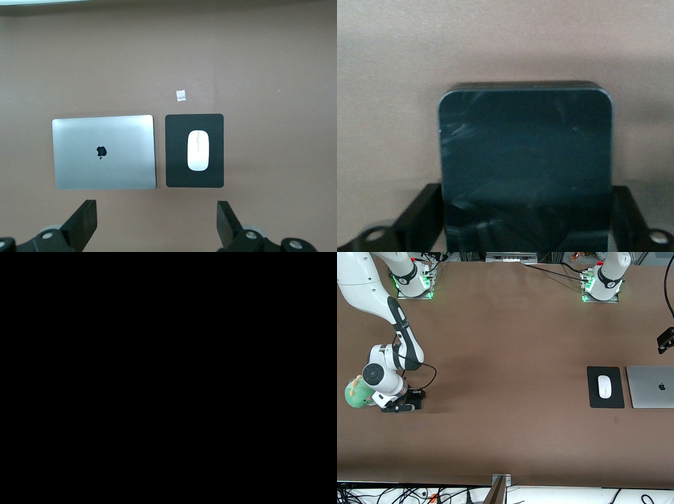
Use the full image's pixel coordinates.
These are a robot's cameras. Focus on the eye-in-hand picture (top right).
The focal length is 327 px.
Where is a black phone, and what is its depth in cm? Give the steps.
Pixel: (524, 162)
Edge pixels: (441, 180), (611, 171)
Size in the image = √((611 − 441)² + (180 − 171)²) = 170 px
True size ≈ 7.1 cm
Distance = focal length × true size ÷ size in the image = 327 × 7.1 ÷ 170 = 13.7 cm
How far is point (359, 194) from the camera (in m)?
0.15
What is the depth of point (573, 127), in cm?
13.5
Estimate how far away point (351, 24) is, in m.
0.14
